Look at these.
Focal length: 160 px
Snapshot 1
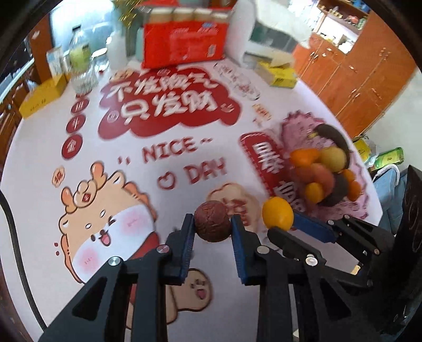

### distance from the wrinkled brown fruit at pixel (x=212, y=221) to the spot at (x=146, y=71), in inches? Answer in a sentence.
The direct distance between the wrinkled brown fruit at pixel (x=212, y=221) and the spot at (x=146, y=71) works out to 18.4 inches.

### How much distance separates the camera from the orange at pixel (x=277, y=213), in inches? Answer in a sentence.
Seen from the camera, the orange at pixel (x=277, y=213) lies at a depth of 5.3 inches.

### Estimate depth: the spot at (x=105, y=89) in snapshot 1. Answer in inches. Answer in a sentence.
The spot at (x=105, y=89) in snapshot 1 has a depth from the camera of 12.3 inches.

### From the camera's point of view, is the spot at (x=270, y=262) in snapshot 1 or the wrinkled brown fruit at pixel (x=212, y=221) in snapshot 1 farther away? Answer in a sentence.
In terms of distance to the camera, between the wrinkled brown fruit at pixel (x=212, y=221) in snapshot 1 and the spot at (x=270, y=262) in snapshot 1 the larger belongs to the wrinkled brown fruit at pixel (x=212, y=221) in snapshot 1.

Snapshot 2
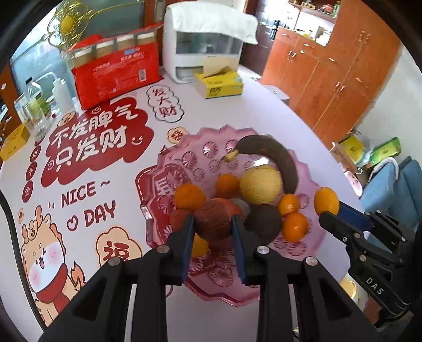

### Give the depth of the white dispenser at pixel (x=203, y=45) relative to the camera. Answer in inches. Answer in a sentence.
The depth of the white dispenser at pixel (x=203, y=45) is 15.0 inches.

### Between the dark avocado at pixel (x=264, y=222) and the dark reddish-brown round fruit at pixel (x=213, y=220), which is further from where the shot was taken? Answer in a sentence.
From the camera's viewpoint, the farther of the dark reddish-brown round fruit at pixel (x=213, y=220) and the dark avocado at pixel (x=264, y=222) is the dark avocado.

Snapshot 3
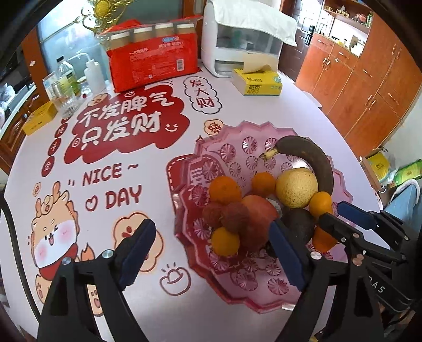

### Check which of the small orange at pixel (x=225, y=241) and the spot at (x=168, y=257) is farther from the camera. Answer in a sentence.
Comparing how far the small orange at pixel (x=225, y=241) and the spot at (x=168, y=257) are from the camera, the farther is the spot at (x=168, y=257).

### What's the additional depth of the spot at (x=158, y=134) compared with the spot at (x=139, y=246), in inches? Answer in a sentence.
In this image, the spot at (x=158, y=134) is behind the spot at (x=139, y=246) by roughly 9.2 inches.

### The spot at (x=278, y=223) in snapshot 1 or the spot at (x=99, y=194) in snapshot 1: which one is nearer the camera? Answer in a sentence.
Between the spot at (x=278, y=223) in snapshot 1 and the spot at (x=99, y=194) in snapshot 1, the one closer to the camera is the spot at (x=278, y=223) in snapshot 1.

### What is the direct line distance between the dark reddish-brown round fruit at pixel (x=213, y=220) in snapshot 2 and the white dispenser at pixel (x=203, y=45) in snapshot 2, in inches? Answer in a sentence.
A straight line from the dark reddish-brown round fruit at pixel (x=213, y=220) in snapshot 2 to the white dispenser at pixel (x=203, y=45) in snapshot 2 would be 20.6 inches long.

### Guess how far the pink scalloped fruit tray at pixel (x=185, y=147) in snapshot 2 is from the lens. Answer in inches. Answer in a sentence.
The photo places the pink scalloped fruit tray at pixel (x=185, y=147) in snapshot 2 at a depth of 10.0 inches.

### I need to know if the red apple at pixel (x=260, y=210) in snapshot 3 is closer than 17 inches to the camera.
Yep

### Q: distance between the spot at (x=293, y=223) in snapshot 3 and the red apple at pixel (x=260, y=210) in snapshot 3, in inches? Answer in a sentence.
The segment joining the spot at (x=293, y=223) in snapshot 3 and the red apple at pixel (x=260, y=210) in snapshot 3 has a length of 2.1 inches.

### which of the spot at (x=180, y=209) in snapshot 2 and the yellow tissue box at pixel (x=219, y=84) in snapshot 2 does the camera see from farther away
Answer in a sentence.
Of the two, the spot at (x=180, y=209) in snapshot 2 and the yellow tissue box at pixel (x=219, y=84) in snapshot 2, the farther is the yellow tissue box at pixel (x=219, y=84) in snapshot 2.

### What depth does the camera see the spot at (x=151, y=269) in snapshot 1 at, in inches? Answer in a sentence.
The photo places the spot at (x=151, y=269) in snapshot 1 at a depth of 2.5 inches.

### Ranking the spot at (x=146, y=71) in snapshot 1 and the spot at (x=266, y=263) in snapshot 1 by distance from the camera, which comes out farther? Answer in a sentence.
Between the spot at (x=146, y=71) in snapshot 1 and the spot at (x=266, y=263) in snapshot 1, the object deeper in the scene is the spot at (x=146, y=71) in snapshot 1.

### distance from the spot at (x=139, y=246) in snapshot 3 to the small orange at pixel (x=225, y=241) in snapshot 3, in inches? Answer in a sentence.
The spot at (x=139, y=246) in snapshot 3 and the small orange at pixel (x=225, y=241) in snapshot 3 are 4.1 inches apart.

